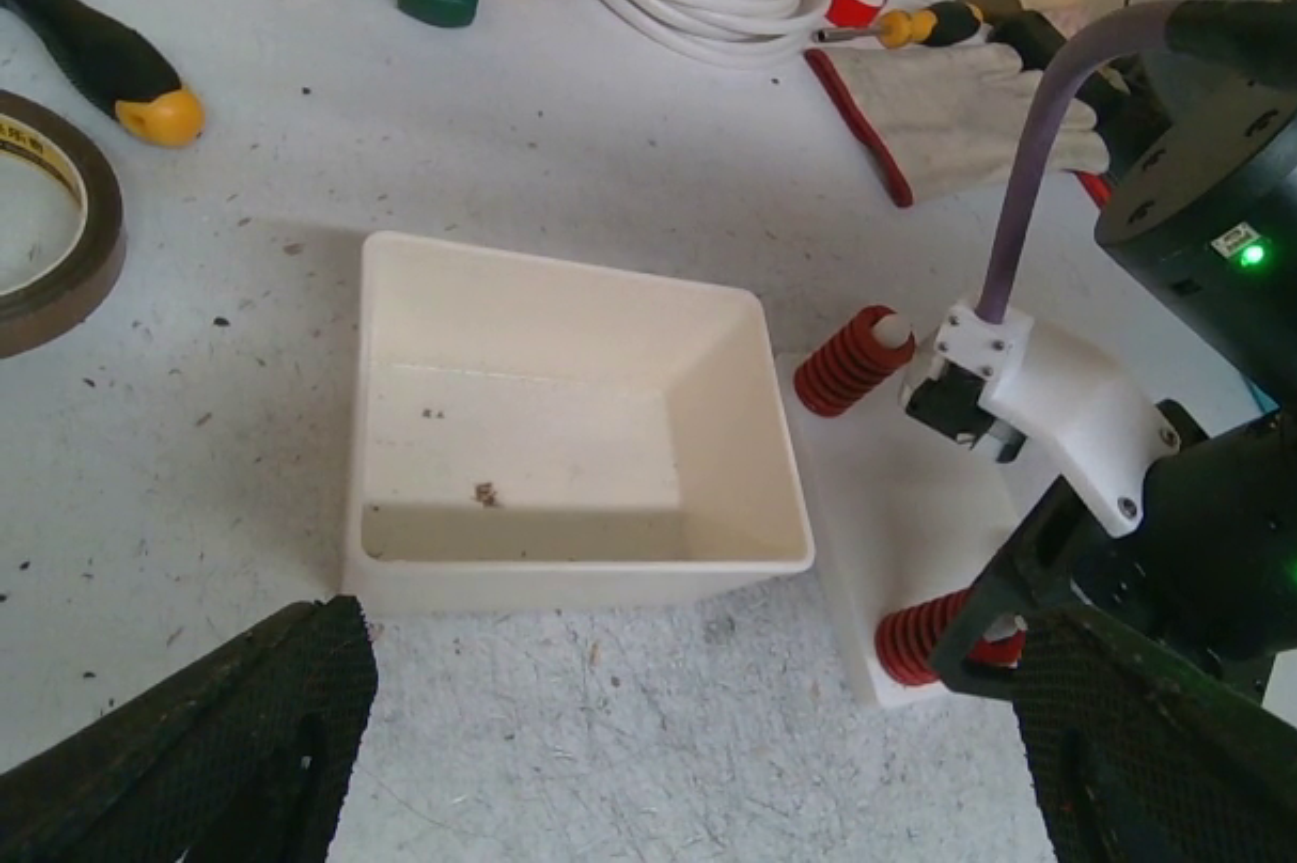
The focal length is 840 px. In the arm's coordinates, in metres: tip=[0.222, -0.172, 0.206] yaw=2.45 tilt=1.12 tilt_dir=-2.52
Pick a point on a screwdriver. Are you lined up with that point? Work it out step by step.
Screwdriver: at (107, 60)
Where the gripper would land if it went straight down: (390, 828)
Error right in the picture ≈ -0.154 m
Error up in the picture ≈ 0.230 m
Picture right, in the arm's axes = (cos(yaw), sin(yaw)) = (cos(2.45), sin(2.45)) = (-0.770, 0.638)
Picture up, in the arm's axes = (-sin(yaw), cos(yaw)) = (-0.638, -0.770)
Move = error right * picture right + error up * picture up = -0.154 * (-0.770, 0.638) + 0.230 * (-0.638, -0.770) = (-0.028, -0.275) m
New position = tip + move = (0.222, -0.172) + (-0.028, -0.275) = (0.194, -0.447) m
Distance to move = sqrt((-0.028)^2 + (-0.275)^2) = 0.276 m
Lined up (within 0.02 m)? 0.276 >= 0.02, so no
